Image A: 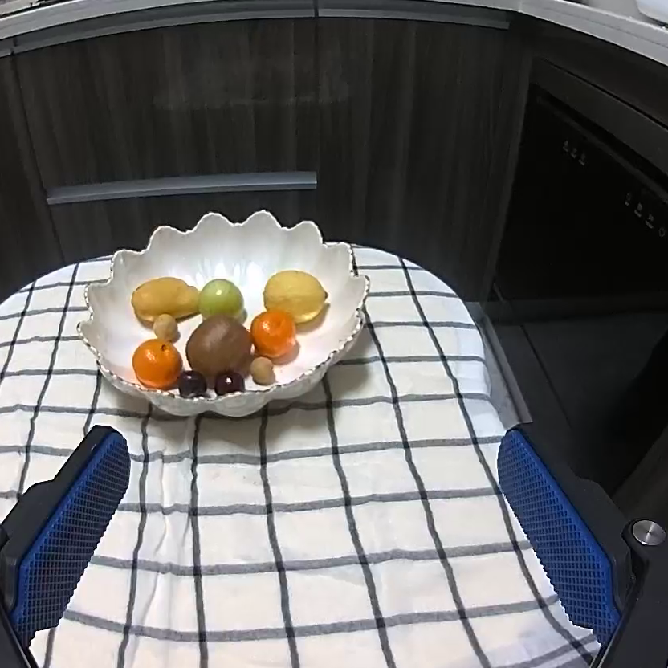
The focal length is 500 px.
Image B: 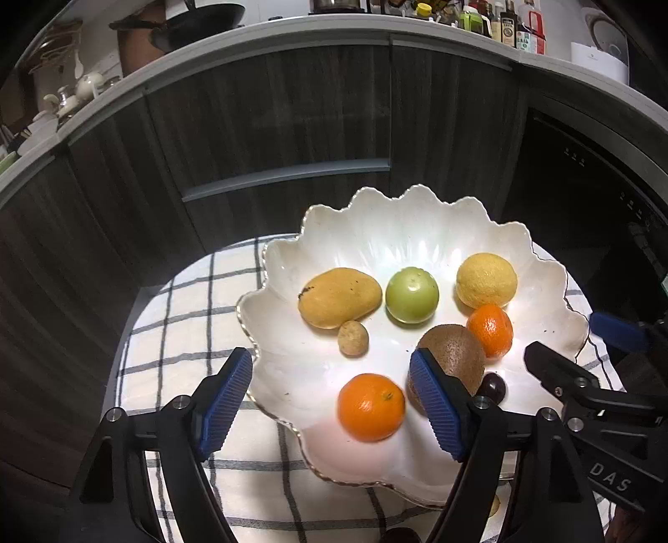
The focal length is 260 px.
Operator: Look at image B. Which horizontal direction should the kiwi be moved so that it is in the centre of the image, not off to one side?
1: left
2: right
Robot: 1
